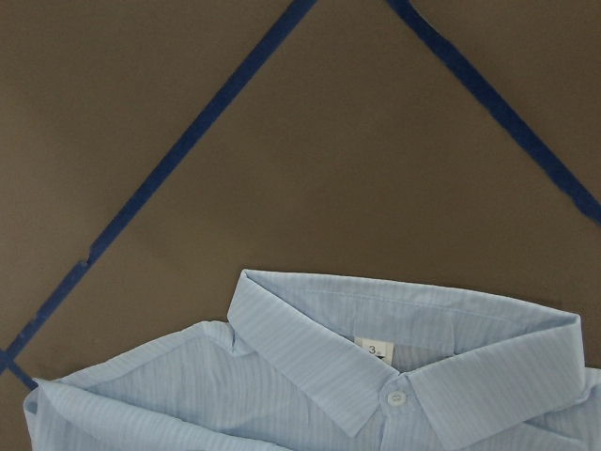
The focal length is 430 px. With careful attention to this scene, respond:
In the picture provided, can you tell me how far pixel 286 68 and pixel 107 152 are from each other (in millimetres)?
131

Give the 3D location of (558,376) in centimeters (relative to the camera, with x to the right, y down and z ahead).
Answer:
(15.0, 8.9, 25.3)

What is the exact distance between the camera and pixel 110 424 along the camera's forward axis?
33.5 cm

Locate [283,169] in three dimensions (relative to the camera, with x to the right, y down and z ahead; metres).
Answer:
(-0.011, -0.033, 0.267)

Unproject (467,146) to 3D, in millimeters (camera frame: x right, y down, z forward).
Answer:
(93, -44, 244)

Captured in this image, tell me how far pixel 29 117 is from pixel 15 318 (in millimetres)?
157

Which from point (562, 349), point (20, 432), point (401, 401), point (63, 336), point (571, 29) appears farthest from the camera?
point (20, 432)

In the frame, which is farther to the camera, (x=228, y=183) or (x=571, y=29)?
(x=228, y=183)

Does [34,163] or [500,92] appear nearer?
[500,92]

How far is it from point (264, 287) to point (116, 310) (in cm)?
11.3

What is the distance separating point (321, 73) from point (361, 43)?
0.089ft

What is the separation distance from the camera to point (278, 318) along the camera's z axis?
0.957 ft

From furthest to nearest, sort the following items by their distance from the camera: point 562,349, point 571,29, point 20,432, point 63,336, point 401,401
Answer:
point 20,432 → point 63,336 → point 401,401 → point 562,349 → point 571,29

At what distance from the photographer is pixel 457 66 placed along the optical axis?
23.6 centimetres

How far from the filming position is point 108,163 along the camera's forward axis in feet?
0.942

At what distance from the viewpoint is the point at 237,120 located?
0.264 meters

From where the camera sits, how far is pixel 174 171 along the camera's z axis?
11.00 inches

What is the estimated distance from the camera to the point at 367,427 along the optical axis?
296 mm

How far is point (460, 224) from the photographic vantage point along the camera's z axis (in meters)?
0.255

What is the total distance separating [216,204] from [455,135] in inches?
5.92

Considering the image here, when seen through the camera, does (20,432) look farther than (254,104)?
Yes

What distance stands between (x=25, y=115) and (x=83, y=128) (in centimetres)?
4.6

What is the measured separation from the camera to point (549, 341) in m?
0.250
